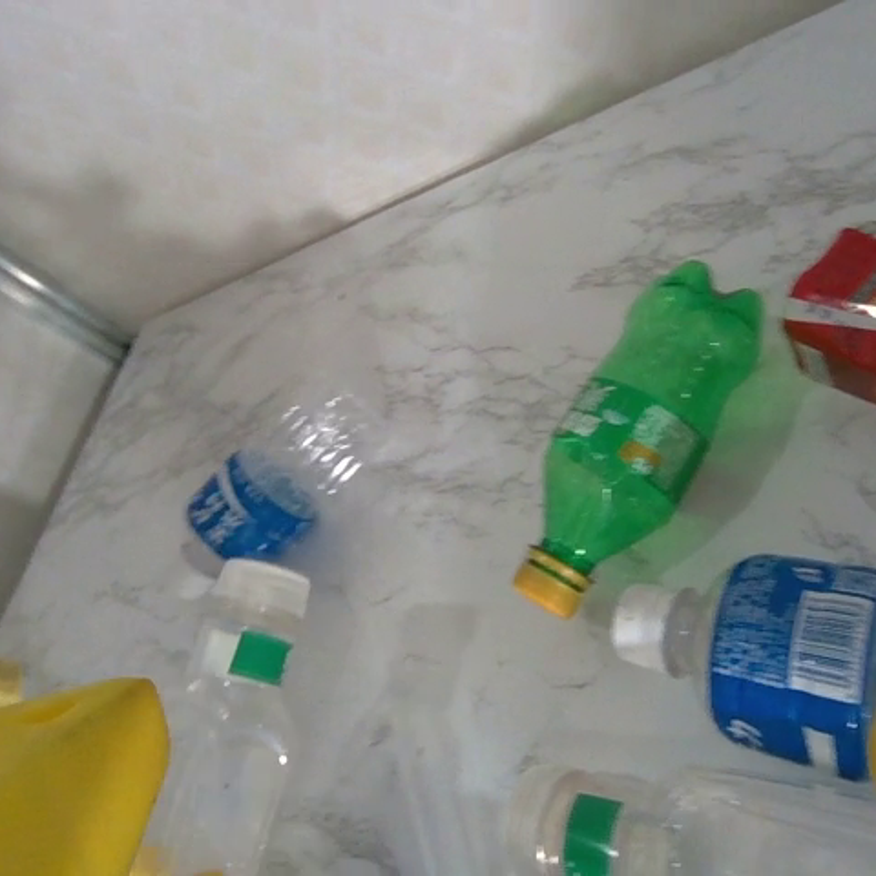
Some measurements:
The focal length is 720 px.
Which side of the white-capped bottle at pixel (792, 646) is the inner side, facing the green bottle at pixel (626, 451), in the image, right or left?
Left
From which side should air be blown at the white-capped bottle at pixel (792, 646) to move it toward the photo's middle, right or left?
Right
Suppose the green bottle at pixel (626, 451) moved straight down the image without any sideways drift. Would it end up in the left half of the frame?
No
